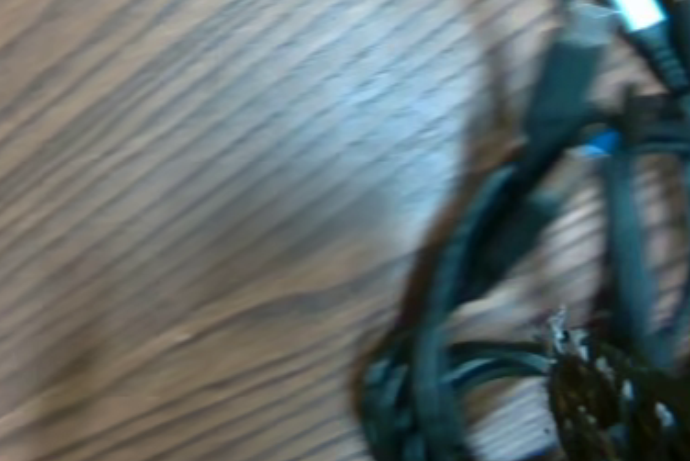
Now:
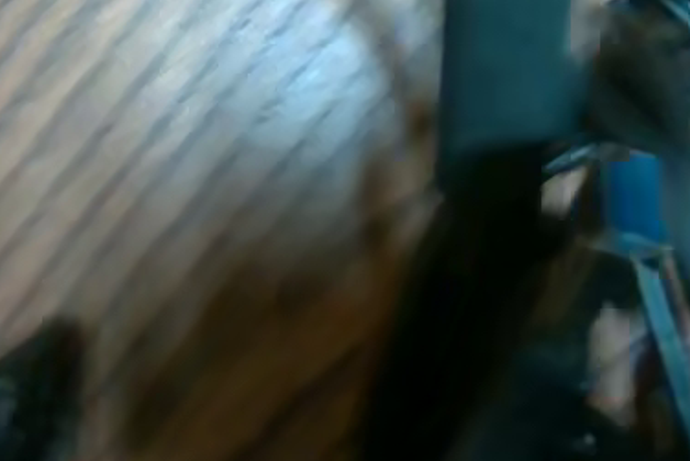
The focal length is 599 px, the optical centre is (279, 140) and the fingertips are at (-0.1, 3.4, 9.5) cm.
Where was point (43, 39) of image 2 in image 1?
[309, 14]
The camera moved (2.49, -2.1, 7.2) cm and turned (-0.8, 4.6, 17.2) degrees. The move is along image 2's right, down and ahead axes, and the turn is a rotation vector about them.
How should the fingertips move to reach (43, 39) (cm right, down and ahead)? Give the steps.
Match in image 1: (309, 14)
Lens distortion: small
Without the rotation = (309, 14) rotated by (0.8, -4.6, -17.2) degrees = (222, 9)
Shift in x = 222 - 43 = 179 px
Pixels from centre = 222 - 279 = -57 px
Depth = (focal length * move right - pixels from centre * move ahead) / shift = (599 * 2.49 - (-57) * 7.2) / 179 = (1491.51 - (-410.4)) / 179 = 1901.91 / 179 = 10.6 cm
Right of the camera = (x - centre x) * depth / focal length = (43 - 279) * 10.6 / 599 = -4.2 cm
Down from the camera = (y - centre y) * depth / focal length = (39 - 140) * 10.6 / 599 = -1.8 cm
From the fingertips = (right, down, depth) - fingertips = (-4.2, -1.8, 10.6) - (-0.1, 3.4, 9.5) = (-4.1, -5.2, 1.1) cm
Is that point where the fingertips would close? no
